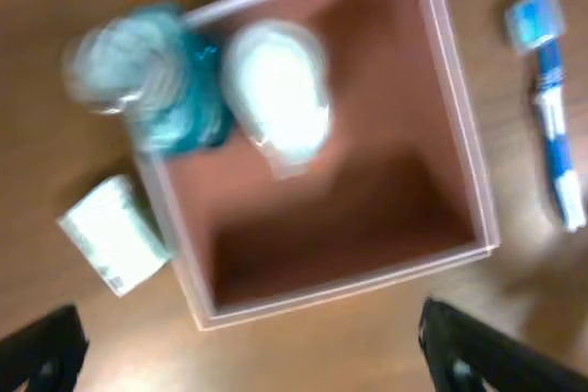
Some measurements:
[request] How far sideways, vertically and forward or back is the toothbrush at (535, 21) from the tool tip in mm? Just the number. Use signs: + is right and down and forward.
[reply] [209, -75, 224]
